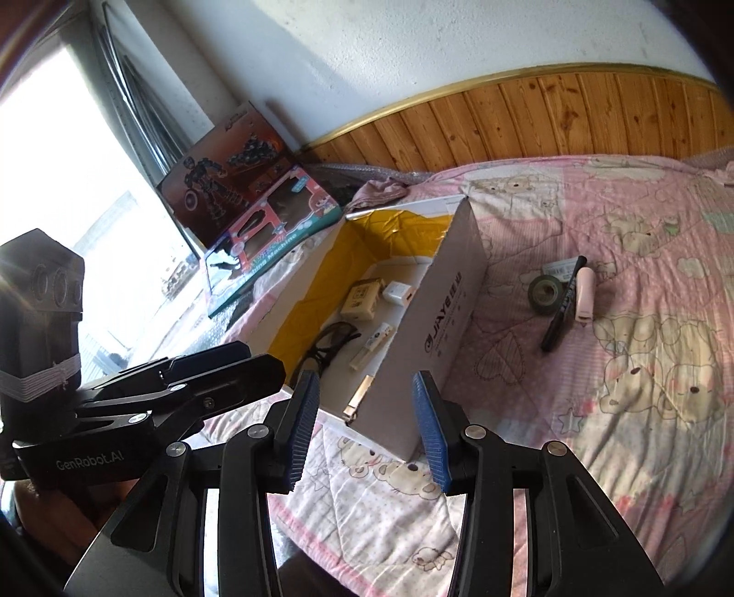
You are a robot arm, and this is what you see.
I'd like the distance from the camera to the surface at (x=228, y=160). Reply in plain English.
Somewhere near 788 millimeters.

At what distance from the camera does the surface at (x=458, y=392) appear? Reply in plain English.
About 291 millimeters.

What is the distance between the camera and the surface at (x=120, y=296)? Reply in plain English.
About 3341 millimeters.

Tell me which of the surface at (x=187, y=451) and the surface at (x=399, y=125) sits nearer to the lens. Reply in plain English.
I'd say the surface at (x=187, y=451).

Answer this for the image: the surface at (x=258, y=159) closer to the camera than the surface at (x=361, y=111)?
no

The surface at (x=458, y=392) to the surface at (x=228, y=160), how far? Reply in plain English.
Estimated: 949 millimeters.

